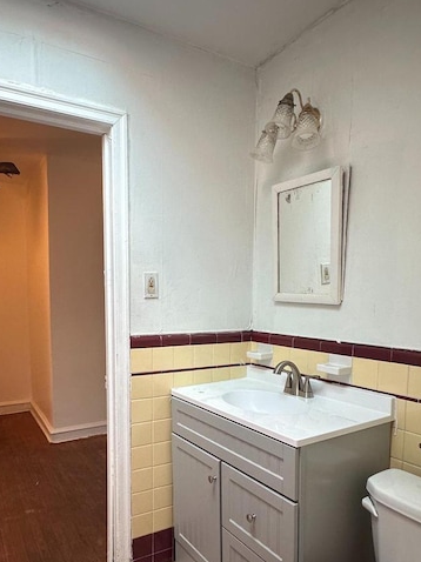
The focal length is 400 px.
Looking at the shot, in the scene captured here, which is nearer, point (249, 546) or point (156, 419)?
point (249, 546)

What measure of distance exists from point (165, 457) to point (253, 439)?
661 mm

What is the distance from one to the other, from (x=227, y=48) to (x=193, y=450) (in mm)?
1812

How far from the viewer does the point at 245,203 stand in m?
2.10

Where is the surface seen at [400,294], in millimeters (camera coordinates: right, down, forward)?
(664, 69, 1487)

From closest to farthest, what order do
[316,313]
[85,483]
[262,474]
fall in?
[262,474]
[316,313]
[85,483]

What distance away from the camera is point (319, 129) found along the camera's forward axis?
178 centimetres

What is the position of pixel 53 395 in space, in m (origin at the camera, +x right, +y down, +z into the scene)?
(-1.38, 1.02, 3.21)

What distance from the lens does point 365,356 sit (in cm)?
156

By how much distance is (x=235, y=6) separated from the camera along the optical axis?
1.73 metres

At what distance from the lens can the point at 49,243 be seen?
129 inches

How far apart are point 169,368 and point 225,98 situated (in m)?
1.31

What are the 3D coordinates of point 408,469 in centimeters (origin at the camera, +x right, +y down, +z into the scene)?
(70, 68, 139)

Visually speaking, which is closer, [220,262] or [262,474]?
[262,474]

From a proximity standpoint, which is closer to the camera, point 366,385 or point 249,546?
point 249,546

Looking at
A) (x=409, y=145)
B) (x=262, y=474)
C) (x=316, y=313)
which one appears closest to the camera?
(x=262, y=474)

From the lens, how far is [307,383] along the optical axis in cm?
170

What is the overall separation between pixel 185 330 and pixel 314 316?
0.59 m

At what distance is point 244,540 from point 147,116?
68.9 inches

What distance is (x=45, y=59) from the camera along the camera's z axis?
1.58m

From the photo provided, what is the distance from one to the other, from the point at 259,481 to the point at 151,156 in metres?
1.39

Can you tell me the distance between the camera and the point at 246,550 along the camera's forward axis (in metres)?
1.31

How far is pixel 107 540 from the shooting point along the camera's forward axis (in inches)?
69.4
